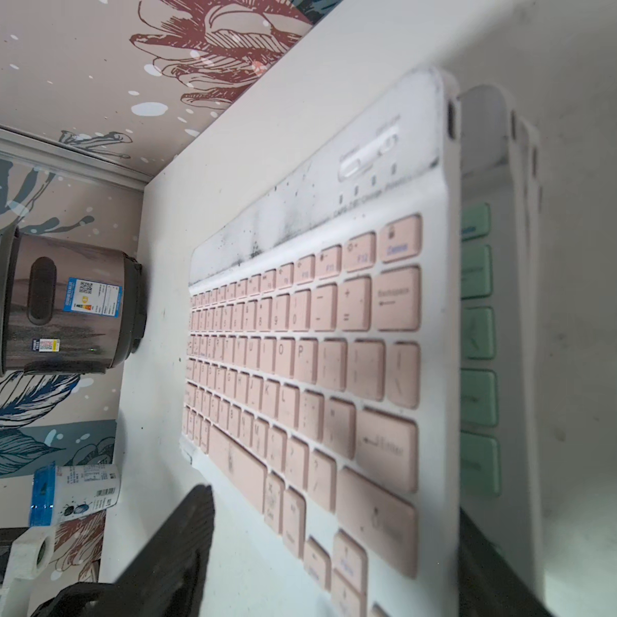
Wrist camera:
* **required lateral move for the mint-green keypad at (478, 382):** right
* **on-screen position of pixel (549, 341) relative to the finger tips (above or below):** above
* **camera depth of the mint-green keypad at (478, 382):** 9.9 centimetres
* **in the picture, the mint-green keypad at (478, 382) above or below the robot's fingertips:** above
